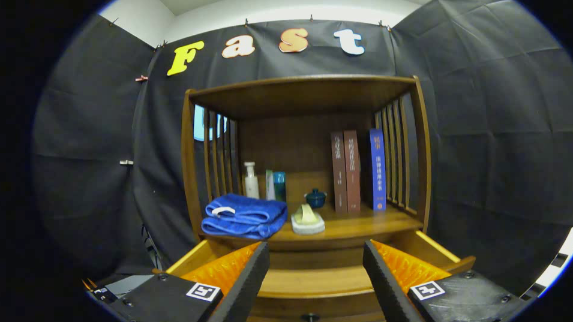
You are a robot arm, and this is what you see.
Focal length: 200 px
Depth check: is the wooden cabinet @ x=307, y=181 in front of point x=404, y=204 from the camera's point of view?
No
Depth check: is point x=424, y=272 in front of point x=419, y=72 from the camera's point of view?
Yes
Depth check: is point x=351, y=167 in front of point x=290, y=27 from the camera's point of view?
Yes
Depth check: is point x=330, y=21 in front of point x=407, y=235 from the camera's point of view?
No
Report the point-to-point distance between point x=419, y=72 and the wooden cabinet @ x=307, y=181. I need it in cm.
About 97.8 centimetres
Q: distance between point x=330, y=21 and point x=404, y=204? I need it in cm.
About 146.7 centimetres
